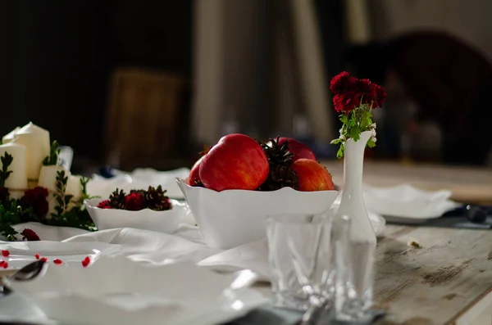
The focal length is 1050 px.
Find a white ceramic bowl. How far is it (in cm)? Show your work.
Location: (247, 211)
Edge pixels: (194, 216), (335, 198)
Apparent size = √((335 - 194)² + (216 - 198)²) = 142 px
True size ≈ 18.9 cm
Depth = focal length × true size / apparent size = 1050 × 18.9 / 142 = 139.8 cm
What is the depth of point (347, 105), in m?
1.38
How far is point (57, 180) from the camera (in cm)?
153.5
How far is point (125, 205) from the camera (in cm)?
151.3
